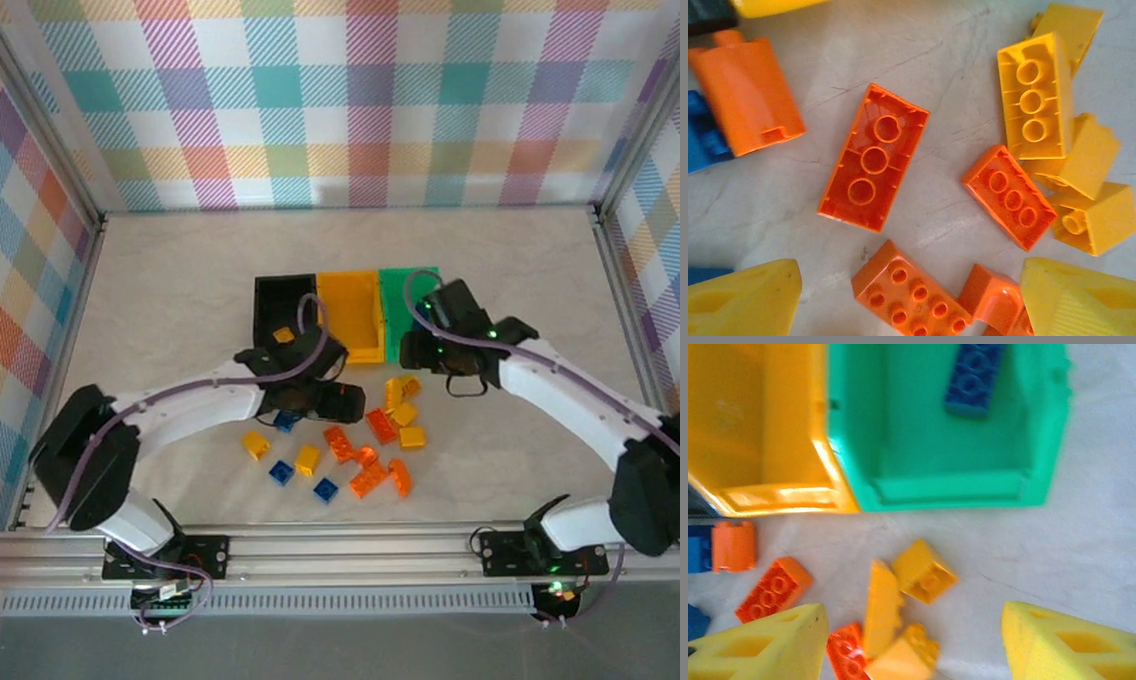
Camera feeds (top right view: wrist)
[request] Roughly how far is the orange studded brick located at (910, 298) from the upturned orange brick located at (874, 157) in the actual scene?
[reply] 76 millimetres
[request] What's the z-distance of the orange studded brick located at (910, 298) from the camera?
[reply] 143 millimetres
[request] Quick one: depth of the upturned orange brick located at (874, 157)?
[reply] 132 millimetres
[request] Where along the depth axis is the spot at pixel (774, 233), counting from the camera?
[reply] 139 millimetres
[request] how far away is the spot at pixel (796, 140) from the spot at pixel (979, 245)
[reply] 126 millimetres
